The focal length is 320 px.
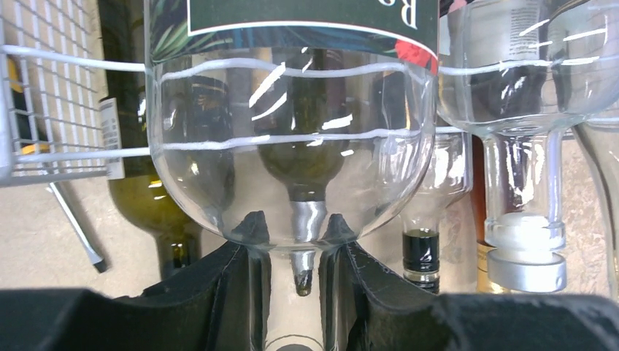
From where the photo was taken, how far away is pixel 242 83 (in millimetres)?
69

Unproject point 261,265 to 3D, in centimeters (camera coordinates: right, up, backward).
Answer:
(-2.0, -3.3, -11.8)

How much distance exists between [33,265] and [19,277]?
1.2cm

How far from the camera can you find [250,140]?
0.07 meters

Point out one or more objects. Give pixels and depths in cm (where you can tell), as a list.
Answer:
- clear wine bottle (292,146)
- white wine rack (73,155): 13.6 cm

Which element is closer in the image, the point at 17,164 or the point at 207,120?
the point at 207,120

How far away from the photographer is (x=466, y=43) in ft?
0.44

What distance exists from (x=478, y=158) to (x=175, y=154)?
0.859 feet

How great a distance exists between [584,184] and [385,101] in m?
0.41

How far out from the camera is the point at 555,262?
5.61 inches

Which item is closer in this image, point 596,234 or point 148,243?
point 148,243

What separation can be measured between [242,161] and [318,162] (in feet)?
0.06

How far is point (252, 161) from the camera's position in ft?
0.24

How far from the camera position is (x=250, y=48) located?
0.07 metres

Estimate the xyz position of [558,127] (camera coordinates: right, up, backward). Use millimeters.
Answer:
(111, 22, -141)

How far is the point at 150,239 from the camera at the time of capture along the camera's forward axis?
0.25 metres

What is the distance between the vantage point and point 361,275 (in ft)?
0.28

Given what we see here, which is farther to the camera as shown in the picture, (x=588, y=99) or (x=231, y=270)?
(x=588, y=99)
